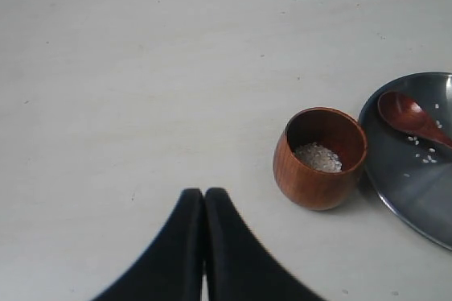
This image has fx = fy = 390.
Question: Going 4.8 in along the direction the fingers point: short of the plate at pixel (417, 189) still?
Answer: Yes

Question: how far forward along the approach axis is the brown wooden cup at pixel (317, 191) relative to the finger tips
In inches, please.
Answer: 7.4

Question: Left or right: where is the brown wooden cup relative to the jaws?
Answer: right

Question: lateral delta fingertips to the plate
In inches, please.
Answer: 8.2 right

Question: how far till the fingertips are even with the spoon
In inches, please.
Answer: 11.8

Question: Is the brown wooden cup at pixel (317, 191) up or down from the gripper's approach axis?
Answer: down

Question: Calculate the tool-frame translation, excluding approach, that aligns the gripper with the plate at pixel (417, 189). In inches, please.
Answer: 8.2 right and 5.2 down

